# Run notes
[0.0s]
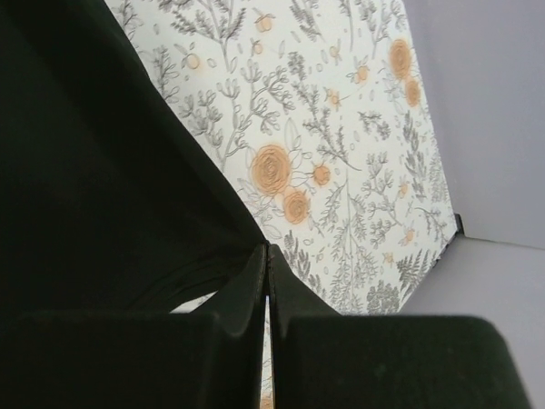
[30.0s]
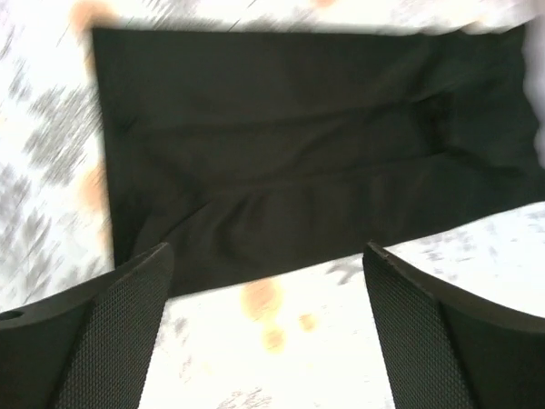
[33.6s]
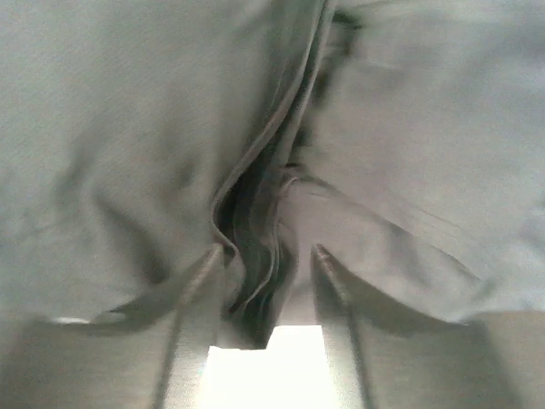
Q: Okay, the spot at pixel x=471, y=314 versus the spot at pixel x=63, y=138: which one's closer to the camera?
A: spot at pixel x=63, y=138
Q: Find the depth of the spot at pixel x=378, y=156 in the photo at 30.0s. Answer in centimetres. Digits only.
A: 38.2
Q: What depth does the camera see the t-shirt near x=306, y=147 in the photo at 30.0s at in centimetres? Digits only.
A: 35.1
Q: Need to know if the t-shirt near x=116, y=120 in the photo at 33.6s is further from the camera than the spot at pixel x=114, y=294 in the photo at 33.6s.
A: No
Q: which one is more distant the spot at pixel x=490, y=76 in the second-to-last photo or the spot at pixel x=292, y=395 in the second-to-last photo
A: spot at pixel x=490, y=76 in the second-to-last photo
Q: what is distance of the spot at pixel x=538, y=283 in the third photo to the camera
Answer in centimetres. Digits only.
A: 25.4
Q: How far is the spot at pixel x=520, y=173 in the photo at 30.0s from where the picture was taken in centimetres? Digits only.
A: 46.4
